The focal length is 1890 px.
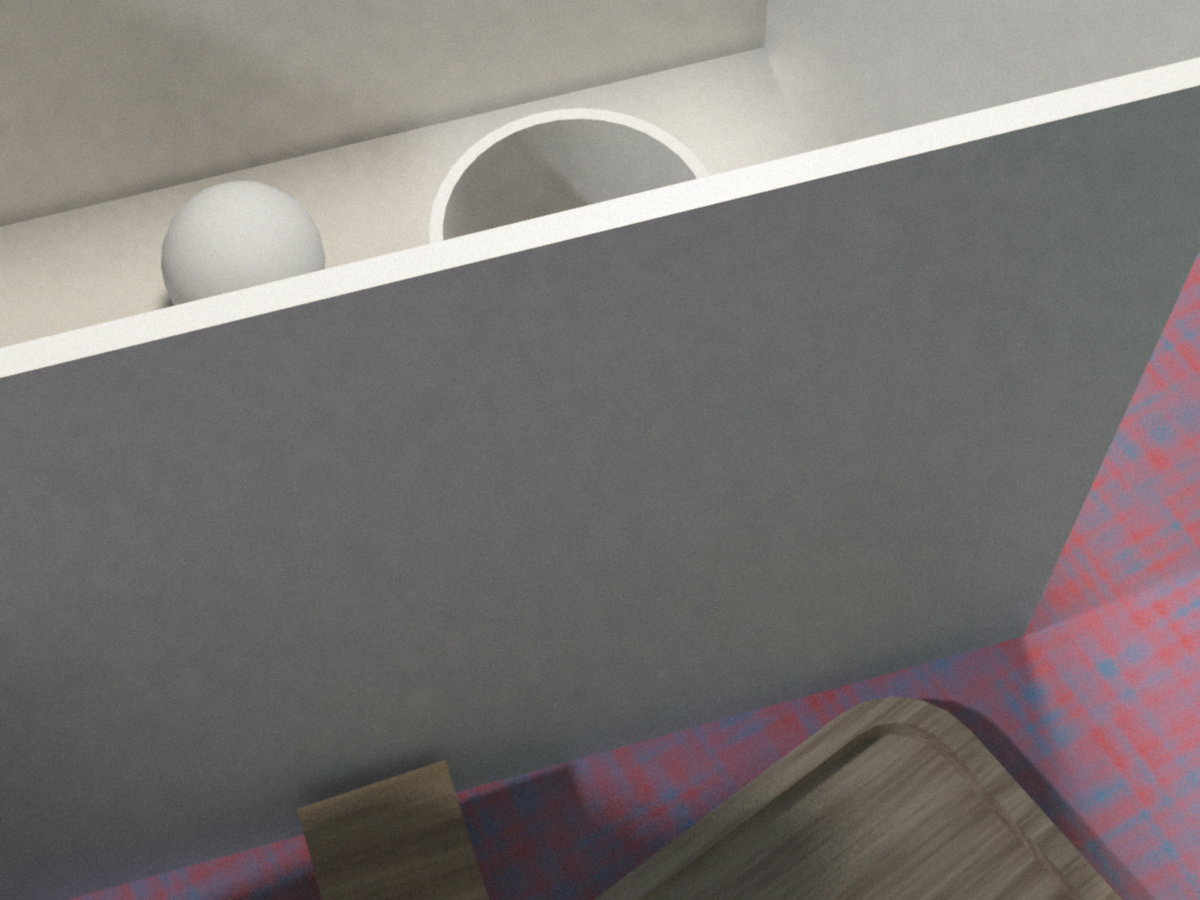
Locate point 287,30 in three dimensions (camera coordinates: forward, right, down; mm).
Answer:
(499, -82, -110)

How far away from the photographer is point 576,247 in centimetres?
27.0

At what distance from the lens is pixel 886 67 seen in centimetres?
45.0

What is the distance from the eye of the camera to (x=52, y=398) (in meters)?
0.266

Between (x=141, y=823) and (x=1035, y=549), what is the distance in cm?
20.7

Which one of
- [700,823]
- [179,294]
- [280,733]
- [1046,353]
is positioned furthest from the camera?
[179,294]

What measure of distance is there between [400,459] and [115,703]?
3.59 inches

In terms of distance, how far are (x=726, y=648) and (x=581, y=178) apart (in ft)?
0.414

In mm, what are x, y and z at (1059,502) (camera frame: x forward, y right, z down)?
(403, 98, 11)

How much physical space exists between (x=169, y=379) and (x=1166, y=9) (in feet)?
0.545

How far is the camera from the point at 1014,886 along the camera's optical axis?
441 millimetres

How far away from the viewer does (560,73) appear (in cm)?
54.5

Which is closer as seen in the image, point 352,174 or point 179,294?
point 179,294

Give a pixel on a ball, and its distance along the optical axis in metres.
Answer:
(237, 241), 0.481 metres

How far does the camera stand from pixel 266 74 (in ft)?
1.677

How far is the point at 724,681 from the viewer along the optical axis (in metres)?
0.442

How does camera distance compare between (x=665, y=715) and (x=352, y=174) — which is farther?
(x=352, y=174)

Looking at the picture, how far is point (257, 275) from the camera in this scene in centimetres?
48.3
